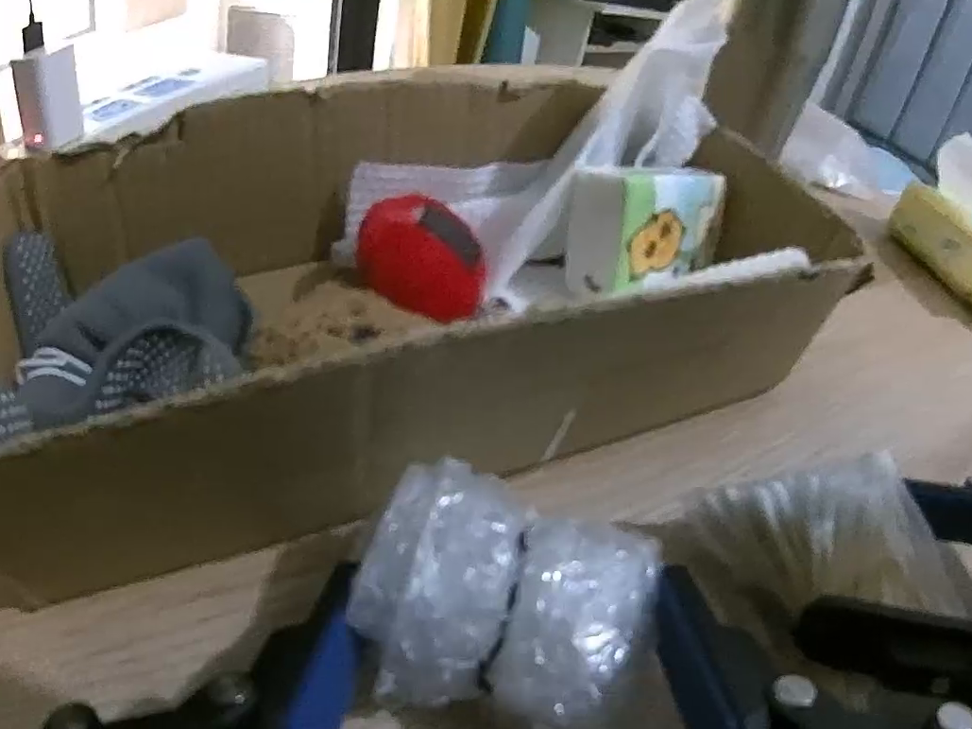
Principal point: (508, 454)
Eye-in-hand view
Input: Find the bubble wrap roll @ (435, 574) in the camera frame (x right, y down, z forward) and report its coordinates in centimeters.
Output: (-1.2, 2.4, 9.7)
